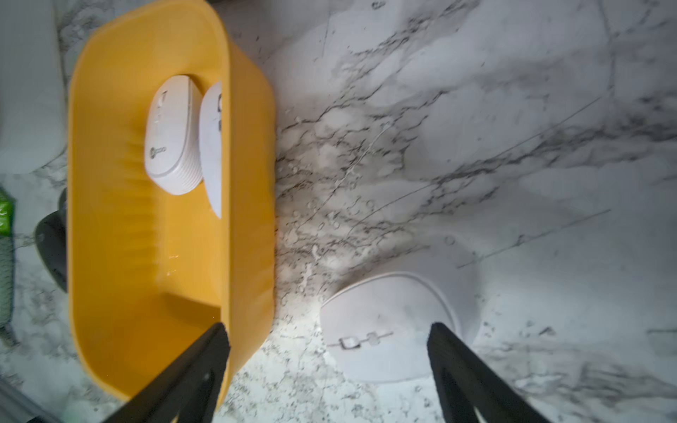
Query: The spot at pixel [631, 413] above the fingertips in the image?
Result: No.
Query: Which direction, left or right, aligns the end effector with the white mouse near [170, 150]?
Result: Left, no doubt.
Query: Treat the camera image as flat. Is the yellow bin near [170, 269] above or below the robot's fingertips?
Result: The yellow bin near [170, 269] appears above the robot's fingertips in the camera image.
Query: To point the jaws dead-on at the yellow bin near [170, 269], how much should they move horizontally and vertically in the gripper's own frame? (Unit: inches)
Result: To line the gripper up with the yellow bin near [170, 269] in its own frame, it should move 6.4 in to the left and 2.8 in down.
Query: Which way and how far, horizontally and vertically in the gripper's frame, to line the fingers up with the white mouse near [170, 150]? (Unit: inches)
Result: The gripper should go 5.2 in to the left and 1.5 in up.
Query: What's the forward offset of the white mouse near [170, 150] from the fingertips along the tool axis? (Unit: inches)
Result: Approximately 5.1 in.
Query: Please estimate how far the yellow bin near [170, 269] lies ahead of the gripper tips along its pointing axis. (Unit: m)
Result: Approx. 0.123 m.
